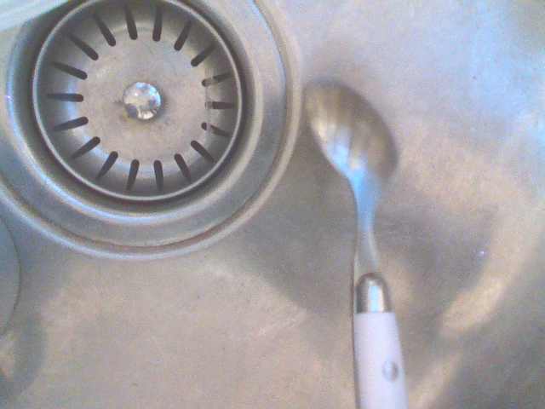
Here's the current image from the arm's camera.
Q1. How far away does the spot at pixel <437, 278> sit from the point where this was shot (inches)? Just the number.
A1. 8.7

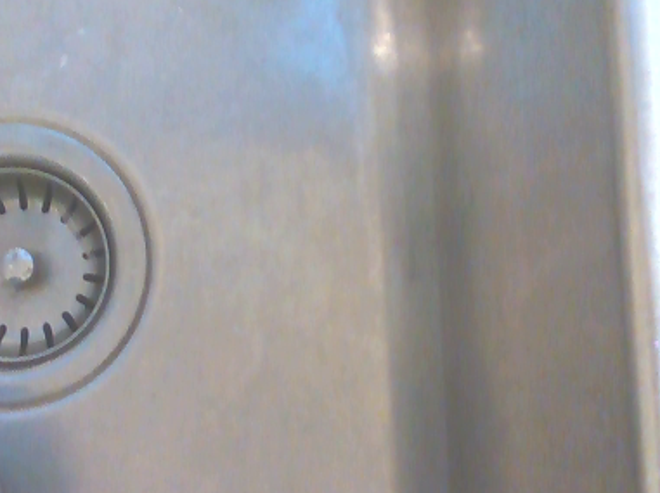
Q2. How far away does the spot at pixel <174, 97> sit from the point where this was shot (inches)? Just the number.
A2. 16.0

